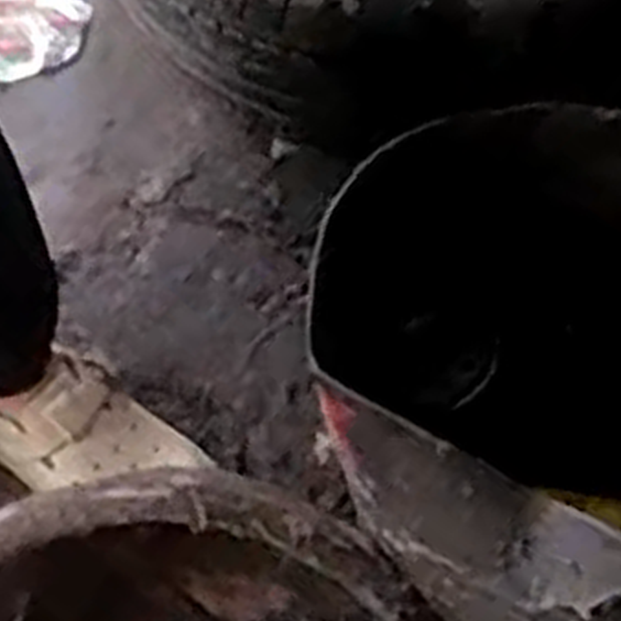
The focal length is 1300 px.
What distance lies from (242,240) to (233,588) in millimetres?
317

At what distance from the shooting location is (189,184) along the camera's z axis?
1087mm

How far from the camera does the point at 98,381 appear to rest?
0.930 meters

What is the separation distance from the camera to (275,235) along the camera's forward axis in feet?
3.437

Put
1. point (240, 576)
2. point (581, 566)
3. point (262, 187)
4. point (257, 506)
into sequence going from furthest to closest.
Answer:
point (262, 187) > point (240, 576) > point (257, 506) > point (581, 566)

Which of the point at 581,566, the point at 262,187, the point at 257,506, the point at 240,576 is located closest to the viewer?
the point at 581,566

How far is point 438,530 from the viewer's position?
61.5 centimetres

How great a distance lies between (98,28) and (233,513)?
598 mm

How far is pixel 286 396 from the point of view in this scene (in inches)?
38.68

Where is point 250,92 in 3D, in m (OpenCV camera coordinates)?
(-0.046, -0.168, 1.005)

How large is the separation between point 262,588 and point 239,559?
0.078ft

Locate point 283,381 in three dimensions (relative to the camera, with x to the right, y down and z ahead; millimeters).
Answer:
(-20, 53, 986)

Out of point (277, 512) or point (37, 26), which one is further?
point (37, 26)

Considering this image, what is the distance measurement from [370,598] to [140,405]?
316 mm

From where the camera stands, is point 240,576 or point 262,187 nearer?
point 240,576

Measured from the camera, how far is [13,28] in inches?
45.52

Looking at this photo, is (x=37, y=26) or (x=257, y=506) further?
(x=37, y=26)

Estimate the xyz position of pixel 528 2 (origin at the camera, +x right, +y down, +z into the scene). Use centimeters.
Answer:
(14.9, -21.1, 87.7)

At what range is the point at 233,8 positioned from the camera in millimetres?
923

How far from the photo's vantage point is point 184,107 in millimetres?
1079

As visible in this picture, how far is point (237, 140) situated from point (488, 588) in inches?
21.41

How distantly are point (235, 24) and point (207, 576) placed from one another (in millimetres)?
385

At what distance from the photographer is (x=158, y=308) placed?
3.425ft
